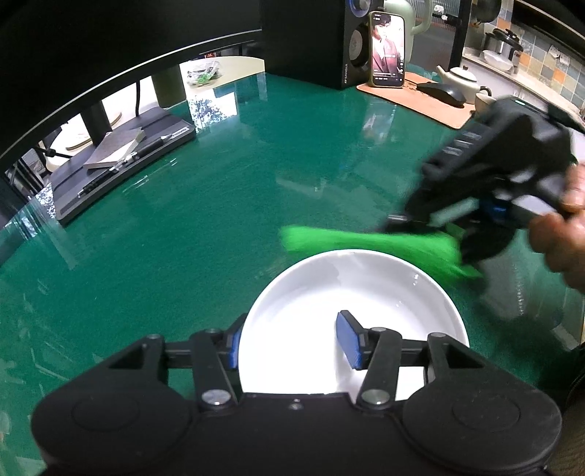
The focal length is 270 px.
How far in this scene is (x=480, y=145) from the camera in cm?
11.4

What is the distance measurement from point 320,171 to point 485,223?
0.170 m

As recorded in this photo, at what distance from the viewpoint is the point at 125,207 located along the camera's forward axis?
0.822ft

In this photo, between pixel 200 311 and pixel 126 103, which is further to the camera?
pixel 126 103

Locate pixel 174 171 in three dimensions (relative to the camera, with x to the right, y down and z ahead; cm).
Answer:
(-14.2, -9.4, 28.4)

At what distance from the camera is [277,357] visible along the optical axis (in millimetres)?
131

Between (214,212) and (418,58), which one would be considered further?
(418,58)

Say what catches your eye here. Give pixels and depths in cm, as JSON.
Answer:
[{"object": "green table", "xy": [219, 219], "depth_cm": 23.5}, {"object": "lit phone", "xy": [388, 51], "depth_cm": 37.9}, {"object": "speaker", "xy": [329, 43], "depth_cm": 35.8}, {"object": "white bowl", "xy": [329, 293], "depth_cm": 15.4}, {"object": "teapot", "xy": [461, 79], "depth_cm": 39.6}, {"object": "mouse", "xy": [442, 91], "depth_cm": 39.8}]

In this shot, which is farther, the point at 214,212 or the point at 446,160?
the point at 214,212

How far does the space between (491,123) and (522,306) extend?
0.532 ft

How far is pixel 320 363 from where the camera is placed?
0.451 feet

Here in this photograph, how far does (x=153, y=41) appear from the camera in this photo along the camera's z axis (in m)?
0.220

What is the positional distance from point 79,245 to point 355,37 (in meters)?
0.511

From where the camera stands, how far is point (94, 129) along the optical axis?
29.3cm

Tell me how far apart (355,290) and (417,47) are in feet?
5.859

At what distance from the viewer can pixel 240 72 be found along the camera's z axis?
643 mm

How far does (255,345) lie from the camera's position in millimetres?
120

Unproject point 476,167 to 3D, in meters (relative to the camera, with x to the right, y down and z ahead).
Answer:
(0.099, -0.047, 0.121)
